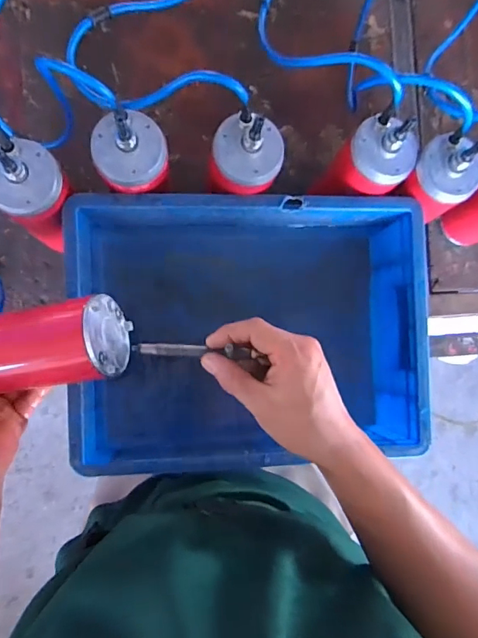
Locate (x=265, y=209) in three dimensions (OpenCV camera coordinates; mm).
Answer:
(30, -122, 505)

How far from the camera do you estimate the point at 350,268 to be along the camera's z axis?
58.3 centimetres

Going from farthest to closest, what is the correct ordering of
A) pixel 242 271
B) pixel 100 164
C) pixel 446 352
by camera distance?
pixel 446 352 > pixel 242 271 > pixel 100 164

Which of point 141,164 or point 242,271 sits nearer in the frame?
point 141,164

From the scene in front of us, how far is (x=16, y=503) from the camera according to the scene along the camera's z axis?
4.386ft

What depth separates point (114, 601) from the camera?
0.942 ft

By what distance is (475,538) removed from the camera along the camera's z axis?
57.21 inches

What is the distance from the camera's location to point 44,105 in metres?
0.618

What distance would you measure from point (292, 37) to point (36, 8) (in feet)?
1.161

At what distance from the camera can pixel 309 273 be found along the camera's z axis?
0.594 meters

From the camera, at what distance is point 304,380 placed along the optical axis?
0.349 meters

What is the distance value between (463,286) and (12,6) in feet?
2.444

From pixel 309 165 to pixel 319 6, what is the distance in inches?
8.16

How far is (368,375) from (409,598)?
0.302 metres

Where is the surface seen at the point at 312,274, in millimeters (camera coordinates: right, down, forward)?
(98, -58, 593)

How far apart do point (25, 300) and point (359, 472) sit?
18.82 inches

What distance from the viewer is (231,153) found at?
18.41 inches

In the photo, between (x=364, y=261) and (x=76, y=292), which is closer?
(x=76, y=292)

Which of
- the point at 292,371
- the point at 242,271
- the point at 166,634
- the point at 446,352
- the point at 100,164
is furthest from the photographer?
the point at 446,352

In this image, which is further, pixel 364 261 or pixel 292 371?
pixel 364 261

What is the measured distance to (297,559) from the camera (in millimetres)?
361

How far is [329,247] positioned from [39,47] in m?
0.469

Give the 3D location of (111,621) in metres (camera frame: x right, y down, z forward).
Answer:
(-0.081, 0.192, 0.269)
